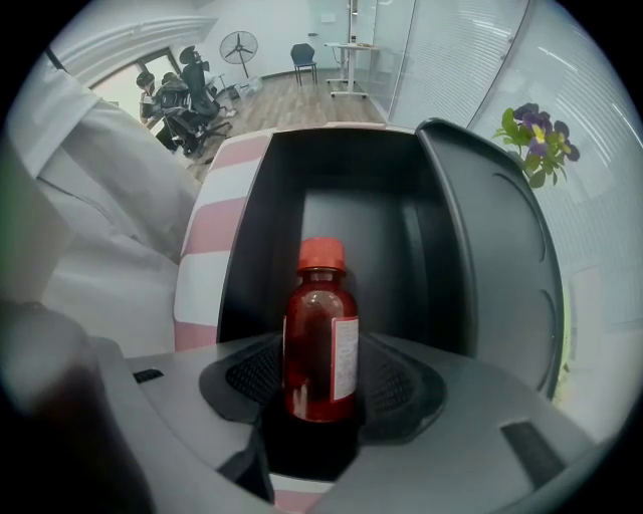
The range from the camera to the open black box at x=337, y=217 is 13 cm.
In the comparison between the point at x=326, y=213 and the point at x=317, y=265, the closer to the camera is the point at x=317, y=265.
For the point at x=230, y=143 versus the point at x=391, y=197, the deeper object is the point at x=230, y=143.
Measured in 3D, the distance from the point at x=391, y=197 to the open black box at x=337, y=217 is 6 cm.
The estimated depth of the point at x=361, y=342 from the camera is 9 cm.
